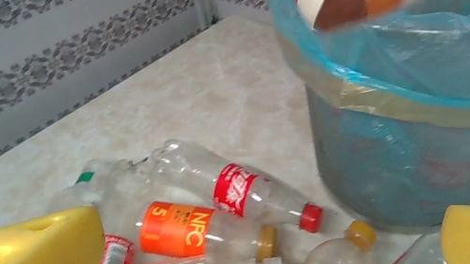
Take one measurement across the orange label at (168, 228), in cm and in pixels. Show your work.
True span ≈ 7.4 cm
Opposite edges: (141, 224), (205, 235)
Span in the image = √((205 − 141)² + (235 − 224)²) = 65 px
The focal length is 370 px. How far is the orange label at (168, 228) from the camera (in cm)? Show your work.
Depth = focal length × true span ÷ span in the image = 370 × 7.4 ÷ 65 = 42.1 cm
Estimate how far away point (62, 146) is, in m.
0.615
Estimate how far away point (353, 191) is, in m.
0.415
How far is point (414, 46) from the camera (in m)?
0.244
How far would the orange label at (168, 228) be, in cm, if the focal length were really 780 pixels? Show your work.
Depth = focal length × true span ÷ span in the image = 780 × 7.4 ÷ 65 = 88.8 cm
